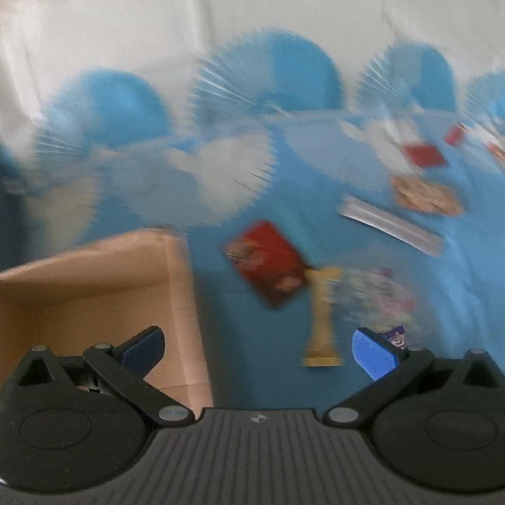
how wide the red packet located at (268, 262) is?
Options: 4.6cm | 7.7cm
7.7cm

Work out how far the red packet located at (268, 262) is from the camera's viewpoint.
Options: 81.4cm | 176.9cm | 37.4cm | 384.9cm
37.4cm

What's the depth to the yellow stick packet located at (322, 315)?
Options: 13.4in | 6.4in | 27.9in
13.4in

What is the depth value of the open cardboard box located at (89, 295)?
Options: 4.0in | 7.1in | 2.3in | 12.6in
12.6in

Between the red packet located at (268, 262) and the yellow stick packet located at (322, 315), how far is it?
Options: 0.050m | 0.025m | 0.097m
0.097m

